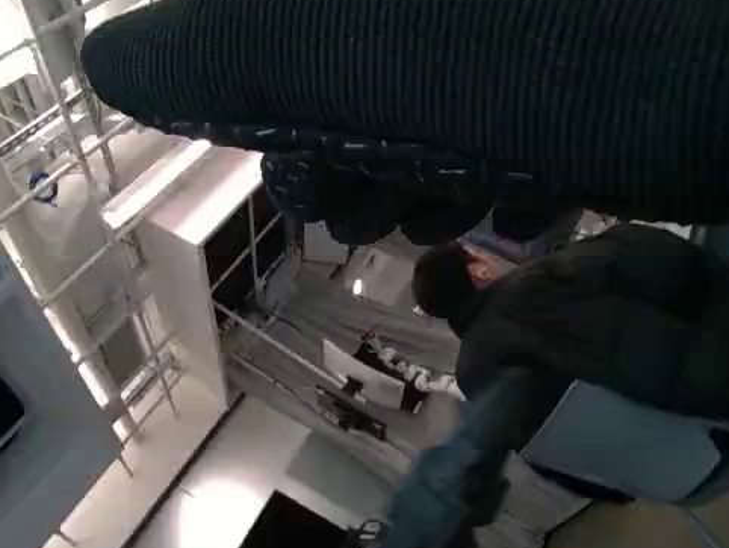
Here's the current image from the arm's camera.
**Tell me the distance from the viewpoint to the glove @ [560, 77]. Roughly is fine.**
The camera is 7 centimetres from the glove @ [560, 77].

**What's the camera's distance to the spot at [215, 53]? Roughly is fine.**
The camera is 9 centimetres from the spot at [215, 53].

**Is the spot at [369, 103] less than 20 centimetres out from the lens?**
yes

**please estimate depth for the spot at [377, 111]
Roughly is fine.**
About 8 centimetres from the camera.

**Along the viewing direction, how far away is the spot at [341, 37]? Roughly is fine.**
Depth: 8 centimetres.

